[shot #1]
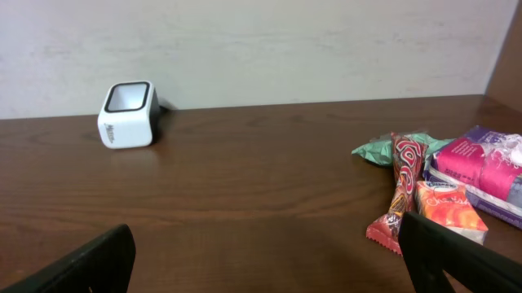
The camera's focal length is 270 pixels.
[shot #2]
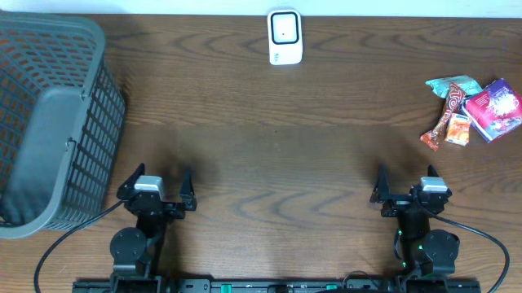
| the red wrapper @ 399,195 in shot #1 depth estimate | 12 inches |
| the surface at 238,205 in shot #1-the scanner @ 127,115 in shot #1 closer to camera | the surface at 238,205 in shot #1 |
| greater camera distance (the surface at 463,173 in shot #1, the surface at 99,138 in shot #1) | the surface at 99,138 in shot #1 |
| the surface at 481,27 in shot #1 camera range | 21 inches |
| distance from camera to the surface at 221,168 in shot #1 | 16 inches |
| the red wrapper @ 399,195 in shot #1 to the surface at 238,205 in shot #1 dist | 8 inches |
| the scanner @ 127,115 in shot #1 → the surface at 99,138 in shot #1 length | 5 inches |
